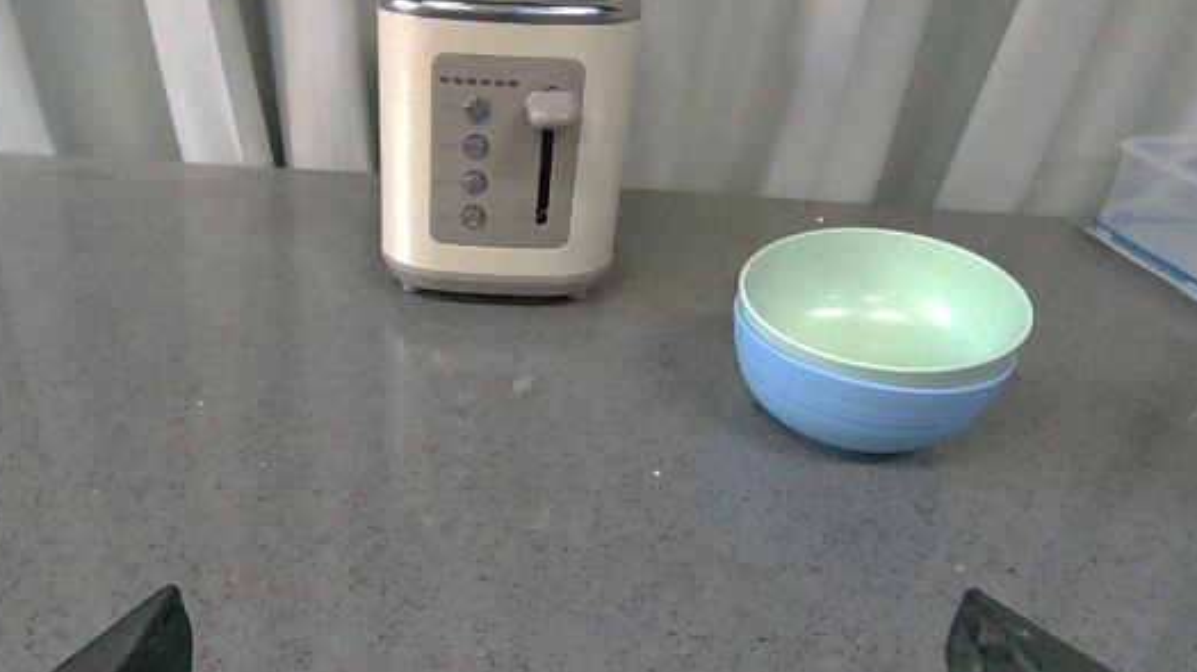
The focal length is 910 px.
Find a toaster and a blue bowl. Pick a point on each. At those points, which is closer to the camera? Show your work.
Toaster: at (509, 51), depth ≈ 48.6 cm
Blue bowl: at (878, 418), depth ≈ 40.9 cm
Depths: 40.9 < 48.6
Closer: blue bowl
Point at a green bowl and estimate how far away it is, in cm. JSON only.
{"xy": [899, 308], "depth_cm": 49.8}
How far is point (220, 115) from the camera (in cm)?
77.5
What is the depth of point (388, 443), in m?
0.447
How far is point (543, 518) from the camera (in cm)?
40.1
